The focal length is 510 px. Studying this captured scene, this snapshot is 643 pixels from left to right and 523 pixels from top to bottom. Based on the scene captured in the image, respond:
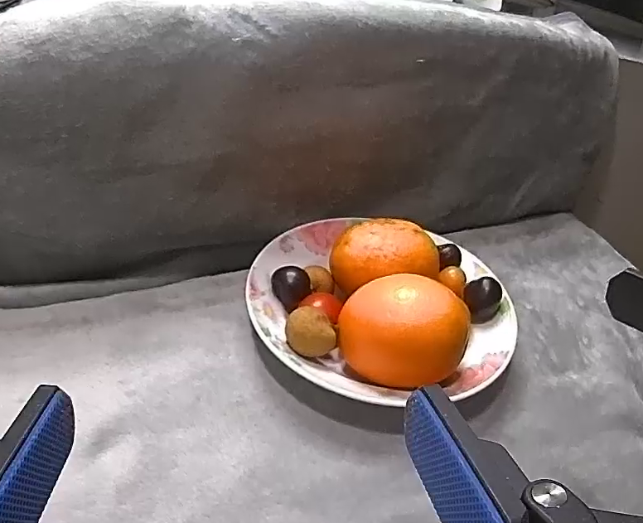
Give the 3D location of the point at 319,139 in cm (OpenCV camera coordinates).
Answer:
(0.0, -8.1, 33.5)

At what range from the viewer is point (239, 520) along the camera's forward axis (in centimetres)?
21.8

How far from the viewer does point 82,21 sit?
0.791 ft

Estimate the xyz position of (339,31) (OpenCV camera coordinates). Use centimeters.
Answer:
(1.5, -14.7, 30.6)

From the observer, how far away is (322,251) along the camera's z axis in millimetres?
373

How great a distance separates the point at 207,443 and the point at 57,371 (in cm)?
10.4

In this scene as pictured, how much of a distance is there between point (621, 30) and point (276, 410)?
6.141 ft

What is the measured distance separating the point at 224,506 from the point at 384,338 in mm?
117

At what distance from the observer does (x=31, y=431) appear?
0.087 metres

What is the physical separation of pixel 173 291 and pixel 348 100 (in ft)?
0.582

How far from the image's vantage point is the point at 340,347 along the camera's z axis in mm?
290

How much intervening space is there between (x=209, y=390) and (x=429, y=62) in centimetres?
26.9

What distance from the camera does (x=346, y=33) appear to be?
1.012ft

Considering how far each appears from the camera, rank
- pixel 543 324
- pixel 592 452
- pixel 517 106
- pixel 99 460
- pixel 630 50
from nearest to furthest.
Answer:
pixel 99 460, pixel 592 452, pixel 543 324, pixel 517 106, pixel 630 50

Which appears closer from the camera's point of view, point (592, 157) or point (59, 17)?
point (59, 17)

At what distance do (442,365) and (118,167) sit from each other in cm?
21.7

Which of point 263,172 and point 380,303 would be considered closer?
point 380,303

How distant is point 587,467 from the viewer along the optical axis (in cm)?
25.6

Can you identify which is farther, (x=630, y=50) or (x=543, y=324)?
(x=630, y=50)

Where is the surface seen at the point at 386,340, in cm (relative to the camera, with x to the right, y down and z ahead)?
(3.4, 4.1, 26.2)

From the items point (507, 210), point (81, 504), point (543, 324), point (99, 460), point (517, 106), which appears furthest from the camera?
point (507, 210)

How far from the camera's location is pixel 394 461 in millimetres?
257

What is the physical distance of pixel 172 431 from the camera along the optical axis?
253mm
